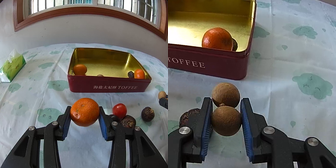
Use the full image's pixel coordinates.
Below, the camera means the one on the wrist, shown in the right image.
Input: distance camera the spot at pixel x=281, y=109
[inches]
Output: It's 7.4 in away.
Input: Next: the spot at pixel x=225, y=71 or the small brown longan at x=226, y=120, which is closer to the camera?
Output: The small brown longan at x=226, y=120.
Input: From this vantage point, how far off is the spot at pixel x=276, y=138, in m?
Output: Approximately 0.077 m.
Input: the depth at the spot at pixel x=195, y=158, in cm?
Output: The spot at pixel x=195, y=158 sits about 6.6 cm away.
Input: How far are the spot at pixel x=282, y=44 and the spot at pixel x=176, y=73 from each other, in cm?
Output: My estimate is 19.1 cm.
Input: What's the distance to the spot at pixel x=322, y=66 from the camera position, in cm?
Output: I'd estimate 24.2 cm.
